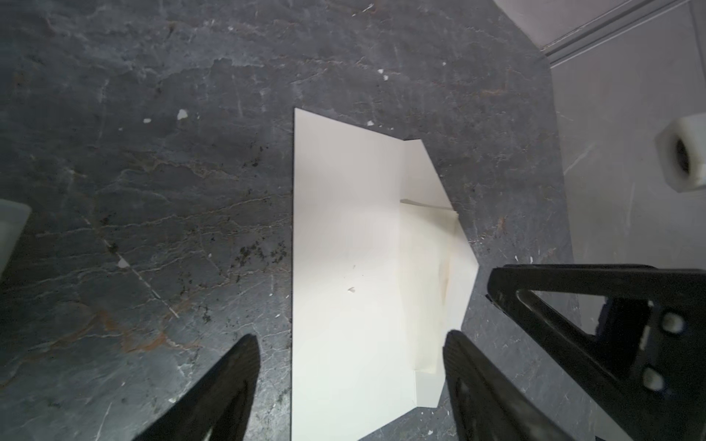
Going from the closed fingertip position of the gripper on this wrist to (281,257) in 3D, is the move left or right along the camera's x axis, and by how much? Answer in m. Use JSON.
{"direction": "left", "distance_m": 0.045}

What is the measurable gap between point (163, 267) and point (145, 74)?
96 mm

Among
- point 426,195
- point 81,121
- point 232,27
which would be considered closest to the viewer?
point 81,121

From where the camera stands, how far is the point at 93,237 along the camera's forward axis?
0.374 ft

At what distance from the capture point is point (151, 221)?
126 mm

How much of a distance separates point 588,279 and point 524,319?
0.033 metres

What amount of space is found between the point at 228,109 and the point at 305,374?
0.540 ft

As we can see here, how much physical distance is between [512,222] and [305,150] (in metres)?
0.311

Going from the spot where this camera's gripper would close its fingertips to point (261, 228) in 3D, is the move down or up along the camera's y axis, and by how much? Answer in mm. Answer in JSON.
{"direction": "up", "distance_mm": 40}

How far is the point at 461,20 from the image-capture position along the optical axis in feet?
1.078

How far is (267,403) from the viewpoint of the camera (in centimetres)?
14.6

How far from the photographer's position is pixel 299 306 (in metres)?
0.162

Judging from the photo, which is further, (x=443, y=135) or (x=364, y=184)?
(x=443, y=135)

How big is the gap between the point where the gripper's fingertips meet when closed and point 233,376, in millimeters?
40

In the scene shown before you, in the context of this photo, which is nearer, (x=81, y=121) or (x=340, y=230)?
(x=81, y=121)

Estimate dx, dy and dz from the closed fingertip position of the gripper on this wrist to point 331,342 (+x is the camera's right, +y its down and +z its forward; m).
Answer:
(-0.014, 0.037, 0.078)

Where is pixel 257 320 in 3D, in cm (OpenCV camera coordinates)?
(-5.7, 6.3, 14.8)

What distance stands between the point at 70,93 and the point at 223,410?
14.8 centimetres

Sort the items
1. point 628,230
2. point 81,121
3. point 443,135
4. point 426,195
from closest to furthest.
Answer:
point 81,121, point 426,195, point 443,135, point 628,230

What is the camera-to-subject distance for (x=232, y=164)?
15.1cm

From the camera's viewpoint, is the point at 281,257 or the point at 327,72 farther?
the point at 327,72

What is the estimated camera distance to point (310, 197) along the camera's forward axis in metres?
0.176

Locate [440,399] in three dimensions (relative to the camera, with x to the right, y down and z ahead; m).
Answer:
(0.081, 0.164, 0.227)

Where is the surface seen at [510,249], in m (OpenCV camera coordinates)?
(0.213, 0.051, 0.332)

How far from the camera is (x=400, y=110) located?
241mm

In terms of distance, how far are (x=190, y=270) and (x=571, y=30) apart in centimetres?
73.9

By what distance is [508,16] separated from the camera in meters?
0.452
